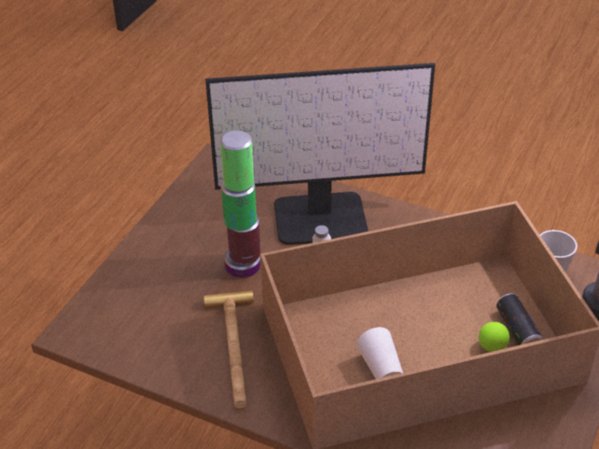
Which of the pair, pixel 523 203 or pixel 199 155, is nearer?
pixel 199 155

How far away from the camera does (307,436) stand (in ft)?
6.621

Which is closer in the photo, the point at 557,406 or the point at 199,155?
the point at 557,406

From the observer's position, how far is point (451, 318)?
224.3 centimetres

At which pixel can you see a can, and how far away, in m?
(239, 208), 2.200 m

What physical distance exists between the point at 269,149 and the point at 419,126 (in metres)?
0.352

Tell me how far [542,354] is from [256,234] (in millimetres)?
688

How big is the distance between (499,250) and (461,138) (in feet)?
5.476

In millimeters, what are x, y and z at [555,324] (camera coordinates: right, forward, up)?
(558, 2189, -217)

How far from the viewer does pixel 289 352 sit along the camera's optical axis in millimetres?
2044

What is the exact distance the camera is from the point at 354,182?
12.428ft

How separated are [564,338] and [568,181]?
6.238 ft

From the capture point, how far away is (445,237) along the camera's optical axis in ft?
7.488

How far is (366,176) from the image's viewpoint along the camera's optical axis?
7.909 ft

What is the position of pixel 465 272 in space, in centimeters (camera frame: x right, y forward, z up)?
(38.7, 234.7, -11.3)

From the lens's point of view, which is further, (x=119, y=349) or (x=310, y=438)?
(x=119, y=349)

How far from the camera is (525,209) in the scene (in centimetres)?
366.3

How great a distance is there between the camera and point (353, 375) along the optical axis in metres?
2.128
